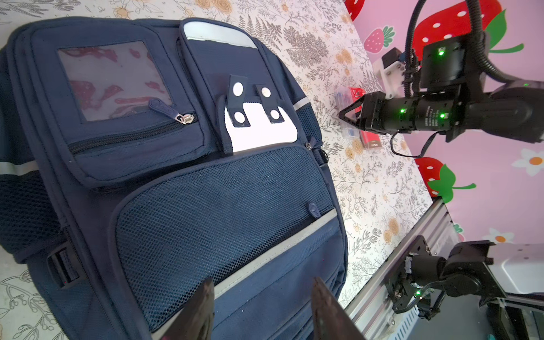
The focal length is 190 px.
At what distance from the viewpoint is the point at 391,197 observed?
0.49 metres

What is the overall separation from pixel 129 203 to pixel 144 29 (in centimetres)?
19.7

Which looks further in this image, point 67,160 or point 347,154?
point 347,154

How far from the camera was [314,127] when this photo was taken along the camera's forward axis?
13.25 inches

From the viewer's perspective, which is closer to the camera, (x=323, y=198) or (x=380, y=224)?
(x=323, y=198)

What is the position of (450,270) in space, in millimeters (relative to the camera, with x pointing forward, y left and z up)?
(351, -346, -158)

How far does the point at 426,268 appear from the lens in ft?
1.29

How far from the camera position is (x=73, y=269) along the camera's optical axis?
0.504 ft

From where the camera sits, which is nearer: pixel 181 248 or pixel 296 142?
pixel 181 248

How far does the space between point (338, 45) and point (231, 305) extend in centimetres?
63.9

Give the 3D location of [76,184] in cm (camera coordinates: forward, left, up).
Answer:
(15.4, 15.3, -0.4)

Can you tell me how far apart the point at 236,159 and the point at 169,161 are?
65mm

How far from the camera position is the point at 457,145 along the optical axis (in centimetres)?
54.7

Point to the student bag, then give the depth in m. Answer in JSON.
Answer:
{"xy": [205, 205], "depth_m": 0.174}

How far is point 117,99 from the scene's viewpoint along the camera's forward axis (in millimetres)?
189

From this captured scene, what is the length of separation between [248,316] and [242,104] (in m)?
0.21

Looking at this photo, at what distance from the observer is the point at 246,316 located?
165mm

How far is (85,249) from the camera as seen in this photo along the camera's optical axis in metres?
0.15
